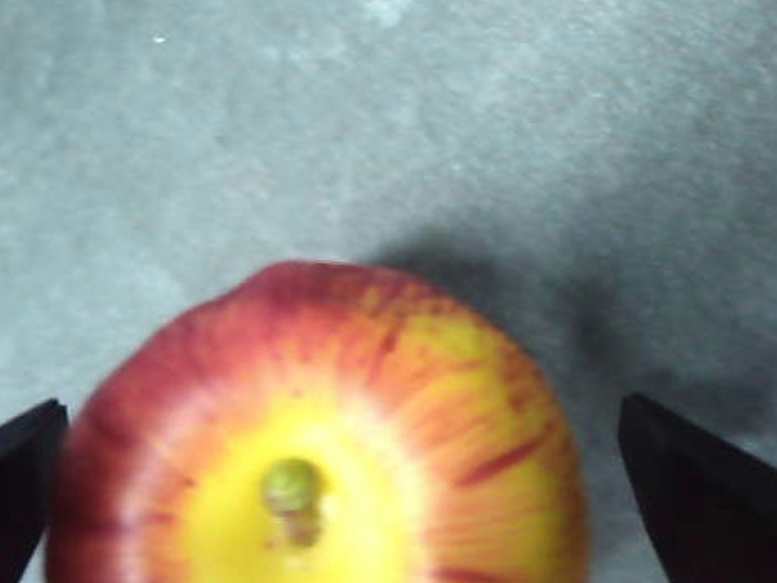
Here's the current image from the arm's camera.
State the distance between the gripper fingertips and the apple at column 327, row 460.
Around 3.8 centimeters.
